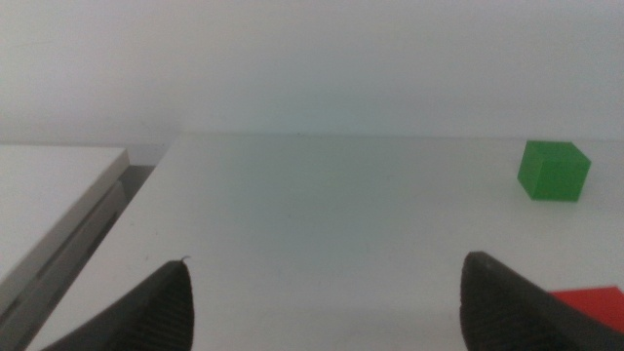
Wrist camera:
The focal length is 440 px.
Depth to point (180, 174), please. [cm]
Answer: That's 53.0 cm.
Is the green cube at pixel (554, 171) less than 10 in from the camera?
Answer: no
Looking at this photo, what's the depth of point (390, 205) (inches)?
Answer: Point (390, 205) sits about 18.6 in away.
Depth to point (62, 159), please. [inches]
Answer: It's roughly 22.0 in from the lens.
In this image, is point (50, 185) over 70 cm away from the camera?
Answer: no
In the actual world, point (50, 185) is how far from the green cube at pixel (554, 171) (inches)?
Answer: 21.8 in or so.
